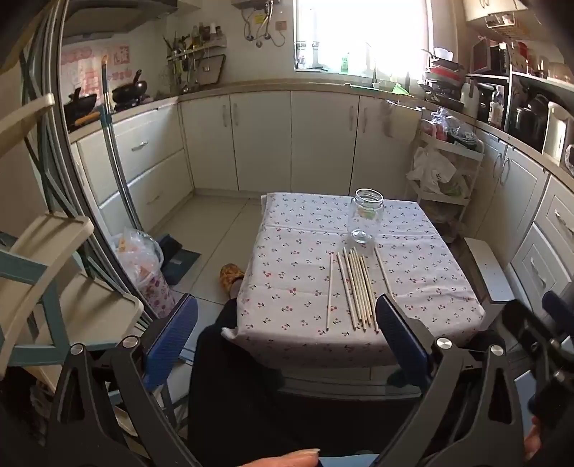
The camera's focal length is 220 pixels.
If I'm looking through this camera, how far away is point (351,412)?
Around 51.9 cm.

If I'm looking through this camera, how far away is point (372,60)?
Around 121.1 cm.

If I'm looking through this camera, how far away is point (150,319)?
Around 56.0 cm.

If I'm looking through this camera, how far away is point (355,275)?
Around 44.6 cm.

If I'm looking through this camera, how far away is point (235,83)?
Around 145.0 cm.

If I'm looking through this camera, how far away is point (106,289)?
Around 30.4 cm.

